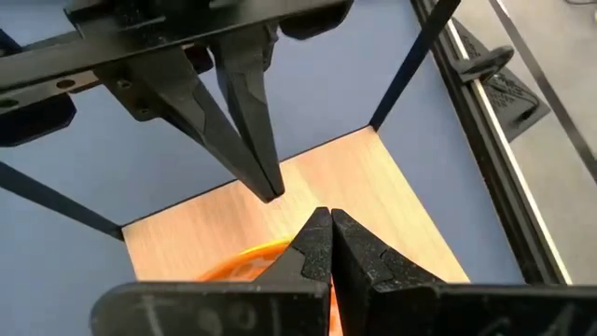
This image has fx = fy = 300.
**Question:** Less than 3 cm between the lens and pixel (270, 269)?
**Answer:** no

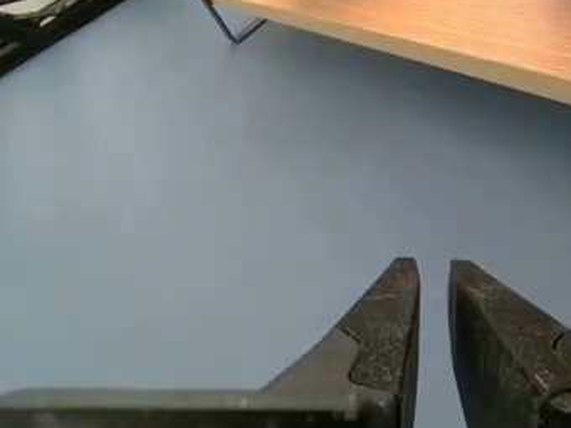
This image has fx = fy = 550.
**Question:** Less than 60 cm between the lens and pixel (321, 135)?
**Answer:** yes

